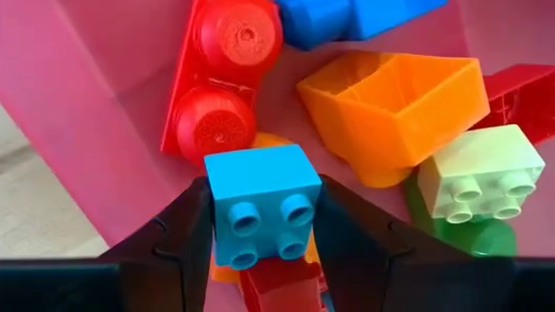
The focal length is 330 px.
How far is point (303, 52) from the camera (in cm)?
14.8
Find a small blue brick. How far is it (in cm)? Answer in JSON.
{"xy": [265, 180], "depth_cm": 9.3}
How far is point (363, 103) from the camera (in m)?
0.10
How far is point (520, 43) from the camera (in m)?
0.18
